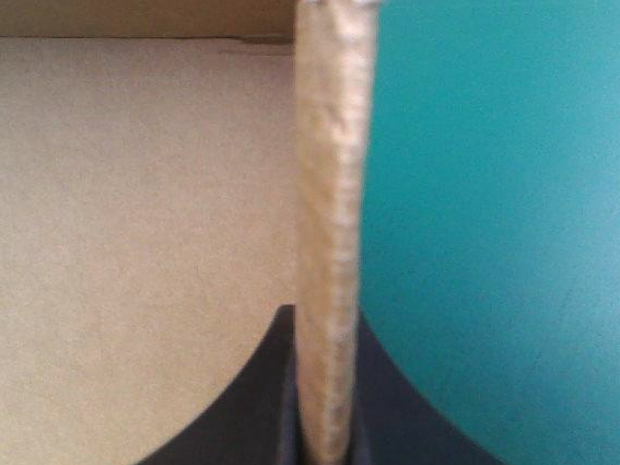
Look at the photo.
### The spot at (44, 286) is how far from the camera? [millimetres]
From where the picture was taken, the spot at (44, 286) is about 186mm away.

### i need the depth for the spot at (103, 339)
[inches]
The camera sees the spot at (103, 339) at a depth of 7.4in.

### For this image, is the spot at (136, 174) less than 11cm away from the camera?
no

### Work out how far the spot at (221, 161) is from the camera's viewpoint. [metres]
The camera is separated from the spot at (221, 161) by 0.179m.

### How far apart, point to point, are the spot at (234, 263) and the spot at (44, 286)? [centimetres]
The spot at (234, 263) and the spot at (44, 286) sit about 6.5cm from each other.

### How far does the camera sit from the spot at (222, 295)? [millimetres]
Seen from the camera, the spot at (222, 295) lies at a depth of 185mm.

